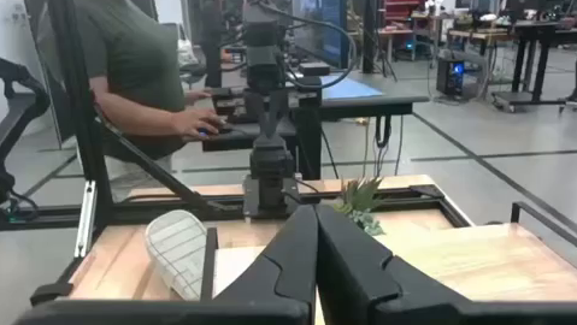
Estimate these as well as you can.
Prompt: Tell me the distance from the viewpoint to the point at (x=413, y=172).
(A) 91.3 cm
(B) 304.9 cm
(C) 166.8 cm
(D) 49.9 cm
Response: B

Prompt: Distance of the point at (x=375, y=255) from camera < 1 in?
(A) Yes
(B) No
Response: B

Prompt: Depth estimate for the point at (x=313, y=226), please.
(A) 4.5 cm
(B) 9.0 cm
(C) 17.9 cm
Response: B

